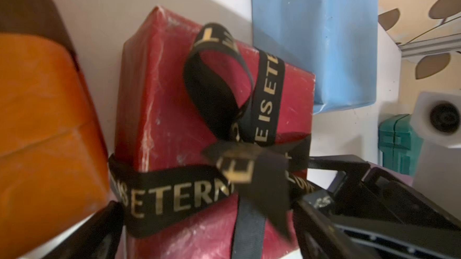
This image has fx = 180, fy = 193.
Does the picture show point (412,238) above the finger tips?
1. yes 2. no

2

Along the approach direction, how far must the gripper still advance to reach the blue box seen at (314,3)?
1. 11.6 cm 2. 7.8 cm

1

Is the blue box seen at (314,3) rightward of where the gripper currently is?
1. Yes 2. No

1

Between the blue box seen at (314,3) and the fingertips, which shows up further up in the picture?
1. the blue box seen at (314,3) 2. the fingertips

1

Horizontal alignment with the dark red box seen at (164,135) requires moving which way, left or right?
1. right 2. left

2

